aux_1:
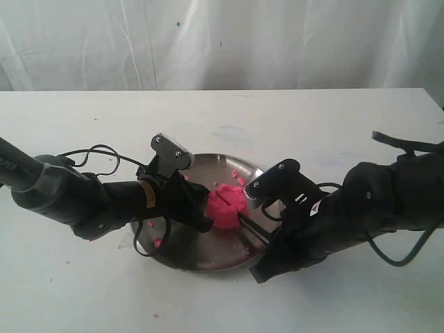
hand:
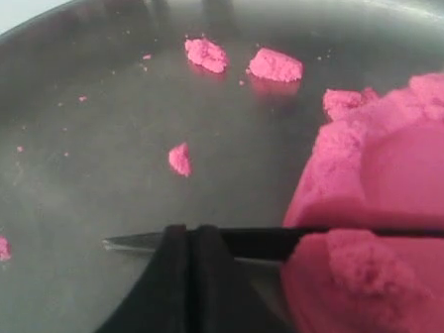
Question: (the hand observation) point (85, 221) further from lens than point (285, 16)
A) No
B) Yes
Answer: A

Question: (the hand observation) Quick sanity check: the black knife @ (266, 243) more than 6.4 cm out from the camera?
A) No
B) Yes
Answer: B

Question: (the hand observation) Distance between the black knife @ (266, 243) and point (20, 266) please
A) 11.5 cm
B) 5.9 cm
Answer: B

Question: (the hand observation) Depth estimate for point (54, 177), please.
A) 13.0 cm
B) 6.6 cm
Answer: A

